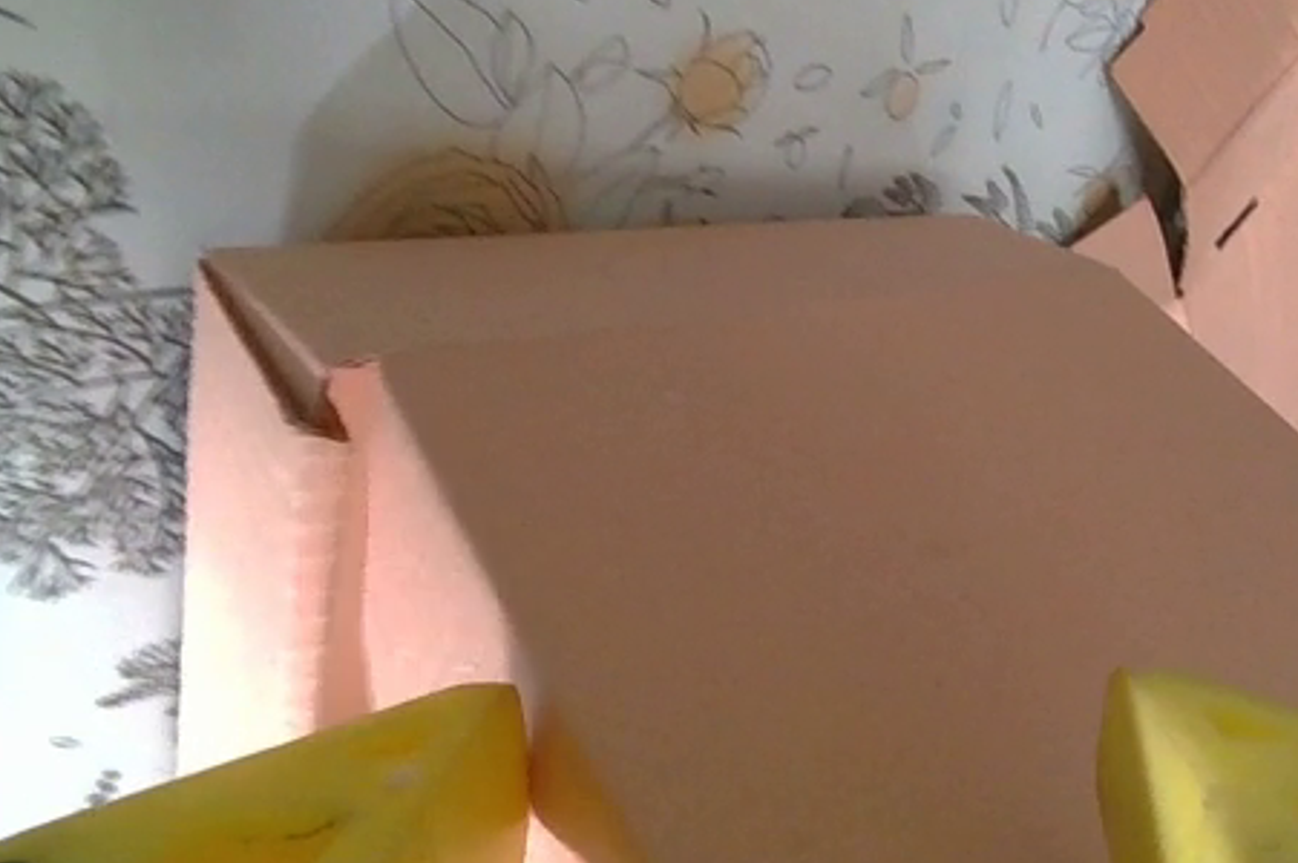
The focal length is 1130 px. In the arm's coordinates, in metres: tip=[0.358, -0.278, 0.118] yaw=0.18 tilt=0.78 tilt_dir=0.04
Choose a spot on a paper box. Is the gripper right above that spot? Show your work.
Paper box: pixel (821, 510)
Spot straight below the gripper: (702, 639)
Offset right in the image ≈ 0.024 m
Offset up in the image ≈ -0.004 m
Image right, in the arm's axes = (cos(yaw), sin(yaw)) = (cos(0.18), sin(0.18)) = (0.984, 0.179)
Image up, in the arm's axes = (-sin(yaw), cos(yaw)) = (-0.179, 0.984)
Move = offset right · image right + offset up · image up = 0.024 · (0.984, 0.179) + (-0.004) · (-0.179, 0.984) = (0.024, 0.000) m
Target = tip + move = (0.358, -0.278) + (0.024, 0.000) = (0.382, -0.278) m
Distance to move = √(0.024² + 0.000²) = 0.024 m
Lined up (within 0.02 m)? 0.024 ≥ 0.02, so no
